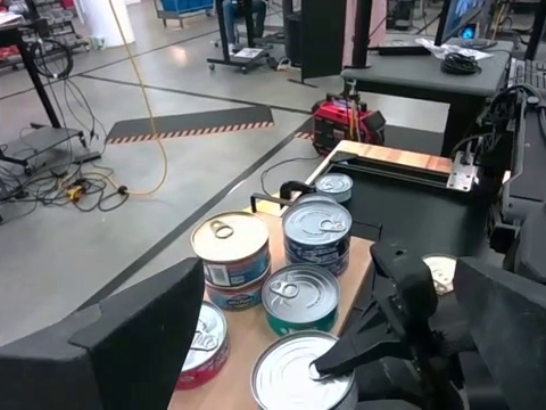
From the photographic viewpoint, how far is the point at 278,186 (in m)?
2.50

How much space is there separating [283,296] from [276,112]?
127.49 inches

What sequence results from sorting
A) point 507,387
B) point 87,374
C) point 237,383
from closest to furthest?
point 87,374 < point 507,387 < point 237,383

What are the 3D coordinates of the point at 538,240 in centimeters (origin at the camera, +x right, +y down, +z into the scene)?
(17.4, 2.3, 22.7)

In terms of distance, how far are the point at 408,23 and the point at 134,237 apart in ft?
13.40

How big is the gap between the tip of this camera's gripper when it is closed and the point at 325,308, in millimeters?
291

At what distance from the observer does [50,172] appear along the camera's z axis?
2.95 m

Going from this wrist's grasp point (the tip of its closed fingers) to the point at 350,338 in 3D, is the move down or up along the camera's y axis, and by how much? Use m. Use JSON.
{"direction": "down", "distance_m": 0.090}

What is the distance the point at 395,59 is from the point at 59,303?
1.86 m

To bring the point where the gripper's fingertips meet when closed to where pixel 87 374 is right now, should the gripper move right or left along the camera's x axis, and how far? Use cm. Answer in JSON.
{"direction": "left", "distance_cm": 4.6}

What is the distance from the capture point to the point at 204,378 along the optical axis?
354 mm

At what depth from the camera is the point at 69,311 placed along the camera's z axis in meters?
1.81

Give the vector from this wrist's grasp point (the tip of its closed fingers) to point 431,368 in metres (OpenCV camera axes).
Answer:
(0.108, 0.110, 0.173)

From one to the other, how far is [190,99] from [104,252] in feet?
7.48

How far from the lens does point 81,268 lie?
2.05m

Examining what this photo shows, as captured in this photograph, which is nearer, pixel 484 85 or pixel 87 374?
pixel 87 374

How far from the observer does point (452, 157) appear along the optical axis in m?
0.92

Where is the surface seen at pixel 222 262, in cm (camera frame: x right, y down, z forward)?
(-5.1, 5.8, 37.8)

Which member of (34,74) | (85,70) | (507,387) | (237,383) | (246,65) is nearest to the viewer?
(507,387)

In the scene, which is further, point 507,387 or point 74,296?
point 74,296

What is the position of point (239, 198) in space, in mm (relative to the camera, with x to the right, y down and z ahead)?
(-215, -40, 2431)

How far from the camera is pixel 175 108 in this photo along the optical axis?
12.397 feet

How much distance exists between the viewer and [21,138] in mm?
3166

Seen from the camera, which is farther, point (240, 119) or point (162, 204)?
point (240, 119)

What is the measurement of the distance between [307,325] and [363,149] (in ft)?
2.39

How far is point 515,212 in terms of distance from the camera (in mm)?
308
